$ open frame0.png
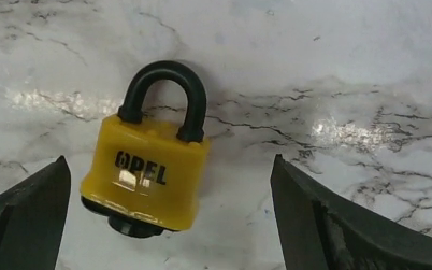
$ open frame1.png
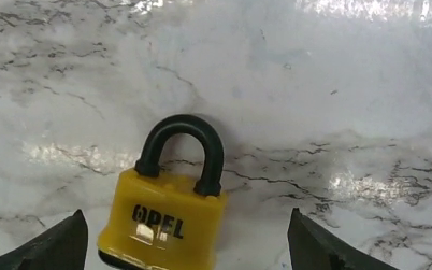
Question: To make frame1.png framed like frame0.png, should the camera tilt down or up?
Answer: down

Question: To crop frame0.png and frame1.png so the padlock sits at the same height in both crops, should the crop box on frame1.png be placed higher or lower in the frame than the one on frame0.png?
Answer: lower

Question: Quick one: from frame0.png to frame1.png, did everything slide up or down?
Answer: down

